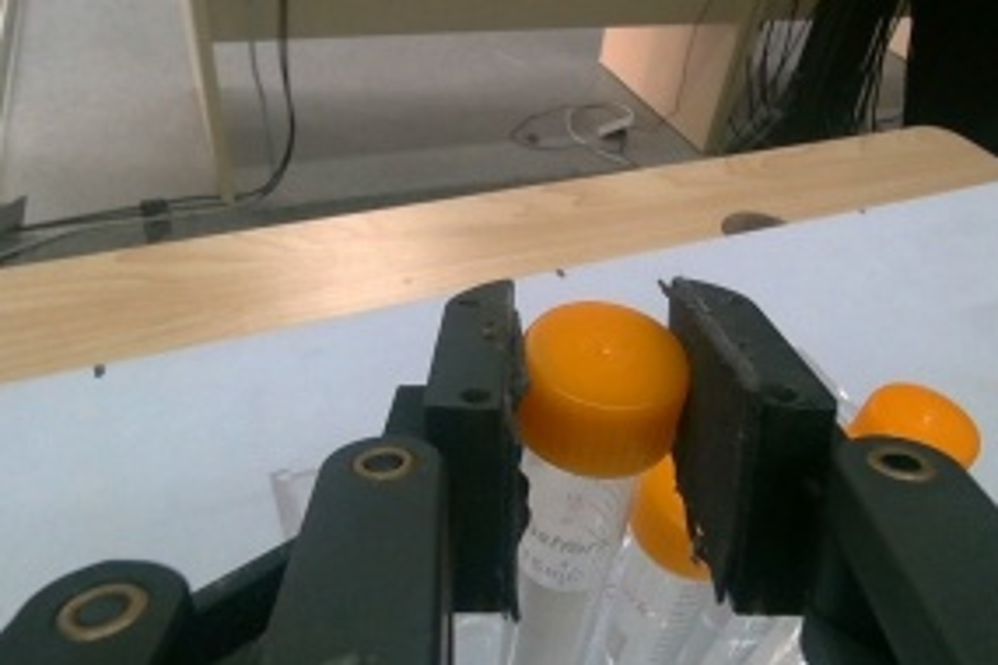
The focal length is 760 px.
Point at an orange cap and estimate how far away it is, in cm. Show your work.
Location: (604, 362)
Edges: (596, 475), (612, 304)
Size in pixels = √((612 − 596)² + (475 − 304)²) = 172 px
True size ≈ 2.4 cm
Depth = focal length × true size ÷ size in pixels = 760 × 2.4 ÷ 172 = 10.6 cm
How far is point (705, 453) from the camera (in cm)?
9.0
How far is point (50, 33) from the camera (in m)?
2.072
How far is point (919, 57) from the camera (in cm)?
133.3
